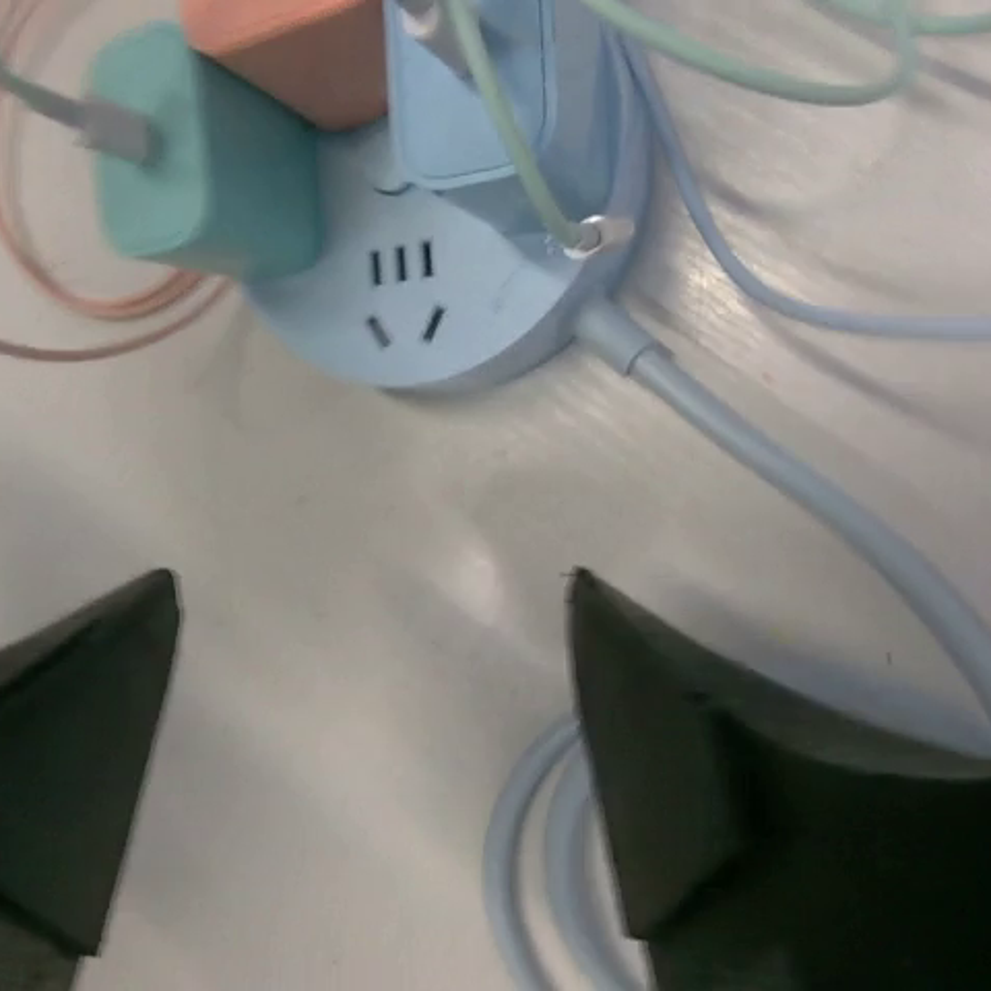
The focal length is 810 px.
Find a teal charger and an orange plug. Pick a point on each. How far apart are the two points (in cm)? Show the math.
Teal charger: pixel (224, 197), depth ≈ 15.8 cm
Orange plug: pixel (314, 52), depth ≈ 15.1 cm
Offset in the image plane ≈ 3.1 cm
Depth offset = 15.8 - 15.1 = 0.7 cm
Distance = √(offset in the image plane² + depth offset²) = √(3.1² + 0.7²) = 3.2 cm
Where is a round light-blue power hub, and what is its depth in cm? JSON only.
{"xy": [420, 300], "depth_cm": 18.1}
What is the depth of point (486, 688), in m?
0.213
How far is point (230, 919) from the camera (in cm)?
26.1
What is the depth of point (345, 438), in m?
0.225
